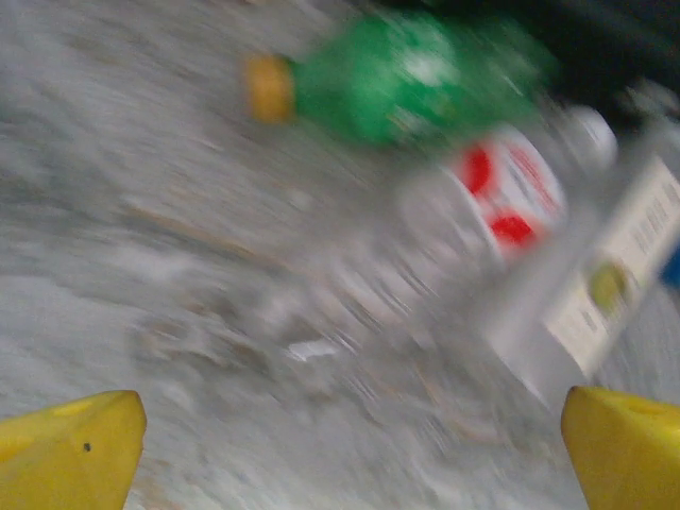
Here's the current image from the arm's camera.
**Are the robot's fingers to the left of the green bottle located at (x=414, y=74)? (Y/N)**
Y

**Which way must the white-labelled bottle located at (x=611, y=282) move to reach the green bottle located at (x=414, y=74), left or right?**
left

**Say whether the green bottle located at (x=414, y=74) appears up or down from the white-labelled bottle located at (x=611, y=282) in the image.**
up

